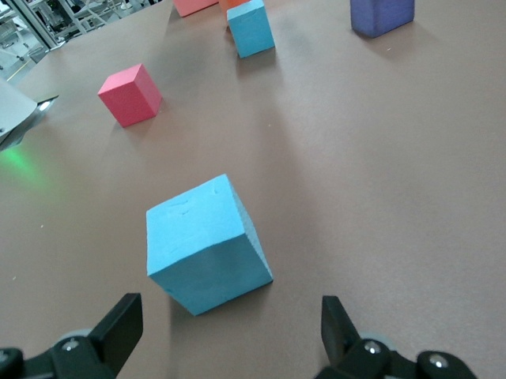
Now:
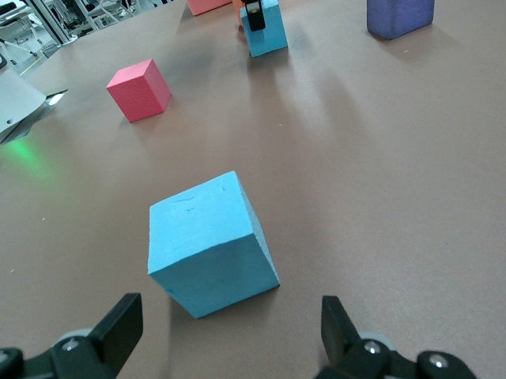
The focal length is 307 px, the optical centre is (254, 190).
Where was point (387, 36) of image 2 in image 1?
[371, 35]
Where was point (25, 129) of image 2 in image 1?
[18, 137]
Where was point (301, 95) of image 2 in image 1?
[289, 95]
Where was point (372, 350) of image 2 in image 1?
on the gripper
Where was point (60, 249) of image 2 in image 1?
[60, 255]
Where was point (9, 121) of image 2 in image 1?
[1, 130]
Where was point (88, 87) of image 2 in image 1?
[78, 92]
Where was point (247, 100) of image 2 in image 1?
[236, 102]
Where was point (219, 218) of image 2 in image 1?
[212, 220]
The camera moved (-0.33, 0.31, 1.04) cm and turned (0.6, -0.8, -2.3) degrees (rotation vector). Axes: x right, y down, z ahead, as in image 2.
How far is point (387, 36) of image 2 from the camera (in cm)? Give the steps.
Match in image 1: (371, 35)
Lens distortion: small
With the camera's turn undone = (371, 35) rotated by (-0.6, 0.8, 2.3) degrees = (381, 43)
Parallax in y = 43 - 36 = 7 px, too small to triangulate
Depth ~ 39.3 cm
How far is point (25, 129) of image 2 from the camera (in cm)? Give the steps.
Match in image 1: (18, 137)
Lens distortion: small
With the camera's turn undone = (18, 137) rotated by (-0.6, 0.8, 2.3) degrees = (27, 132)
Parallax in y = 132 - 129 = 3 px, too small to triangulate
Depth ~ 59.5 cm
